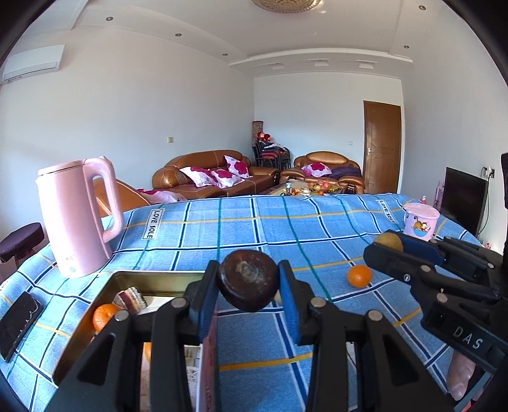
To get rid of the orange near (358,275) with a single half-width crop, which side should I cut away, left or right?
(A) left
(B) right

B

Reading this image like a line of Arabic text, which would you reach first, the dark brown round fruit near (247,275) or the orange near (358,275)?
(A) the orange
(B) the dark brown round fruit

A

